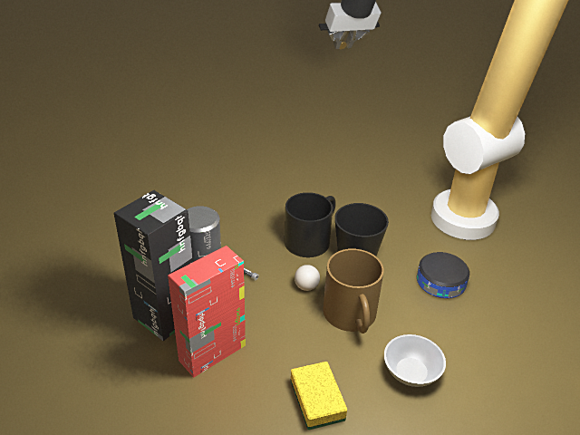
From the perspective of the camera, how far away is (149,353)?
0.947 meters

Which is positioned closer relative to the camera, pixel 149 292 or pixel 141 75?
pixel 149 292

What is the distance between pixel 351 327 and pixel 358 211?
221 mm

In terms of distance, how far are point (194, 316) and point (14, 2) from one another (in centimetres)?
163.1

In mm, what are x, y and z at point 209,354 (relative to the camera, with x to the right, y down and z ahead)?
(-116, 199, 913)

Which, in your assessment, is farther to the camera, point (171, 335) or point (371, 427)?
point (171, 335)

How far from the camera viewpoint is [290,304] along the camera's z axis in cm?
103.5

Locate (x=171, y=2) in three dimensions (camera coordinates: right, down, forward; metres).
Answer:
(-0.388, -0.706, 2.069)

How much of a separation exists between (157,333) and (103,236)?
27.2cm

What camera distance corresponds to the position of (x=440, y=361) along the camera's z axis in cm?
92.1

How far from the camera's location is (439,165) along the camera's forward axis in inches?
53.80

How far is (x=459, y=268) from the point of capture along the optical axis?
106.2 centimetres

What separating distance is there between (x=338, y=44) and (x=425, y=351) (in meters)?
0.704

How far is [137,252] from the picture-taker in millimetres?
877

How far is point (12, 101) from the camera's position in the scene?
152.7cm

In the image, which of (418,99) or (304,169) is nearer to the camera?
(304,169)

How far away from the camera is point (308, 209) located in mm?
1158
